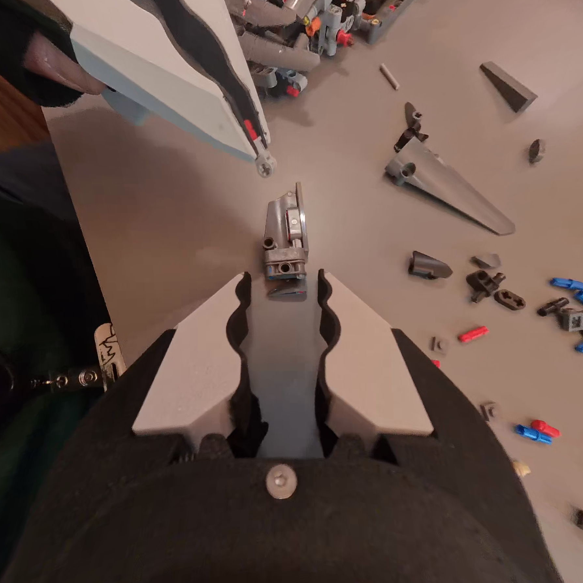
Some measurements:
In this picture, how far from the camera is pixel [265, 139]? [cm]

12

I'm wondering how far pixel [524, 429] is from pixel [442, 109]. [cm]

21

Check if pixel [229, 19] is closer to camera than pixel [142, 287]. (yes/no)

yes

